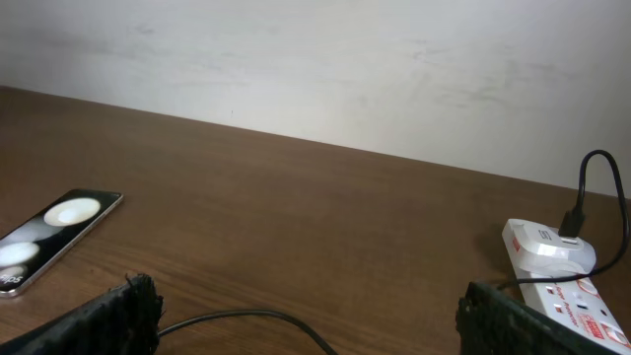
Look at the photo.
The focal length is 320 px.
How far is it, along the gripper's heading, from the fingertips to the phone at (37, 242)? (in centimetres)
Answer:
approx. 20 cm
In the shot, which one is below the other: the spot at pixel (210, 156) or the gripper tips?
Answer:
the gripper tips
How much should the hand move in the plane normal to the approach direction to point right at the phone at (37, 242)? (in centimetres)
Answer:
left: 29 cm, down: 13 cm
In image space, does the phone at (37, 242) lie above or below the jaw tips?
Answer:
above
